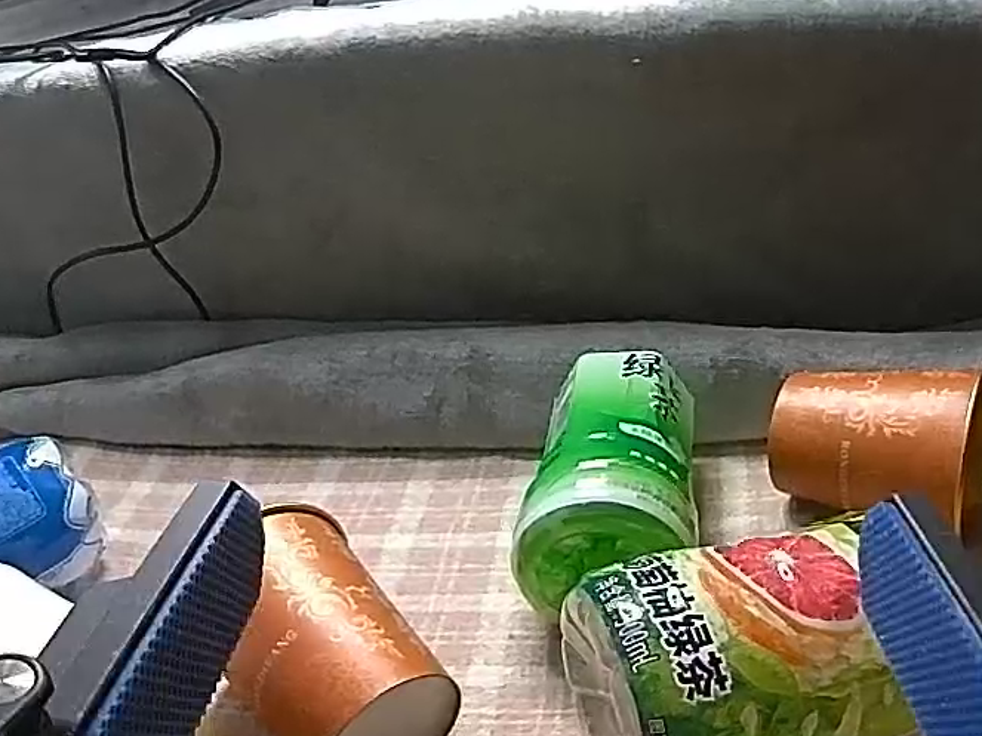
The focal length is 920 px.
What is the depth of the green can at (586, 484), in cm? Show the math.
Real size ≈ 5.8 cm
Opposite edges: (527, 487), (692, 479)
Size in pixels = √((692 − 527)² + (487 − 479)²) = 165 px
Distance from the camera = focal length × real size ÷ size in pixels = 920 × 5.8 ÷ 165 = 32.3 cm
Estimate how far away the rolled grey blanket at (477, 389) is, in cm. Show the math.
Real size ≈ 6.0 cm
Opposite edges: (475, 325), (480, 452)
Size in pixels = √((480 − 475)² + (452 − 325)²) = 127 px
Distance from the camera = focal length × real size ÷ size in pixels = 920 × 6.0 ÷ 127 = 43.5 cm
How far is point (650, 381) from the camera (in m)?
0.369
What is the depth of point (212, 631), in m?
0.098
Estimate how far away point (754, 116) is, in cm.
40.3
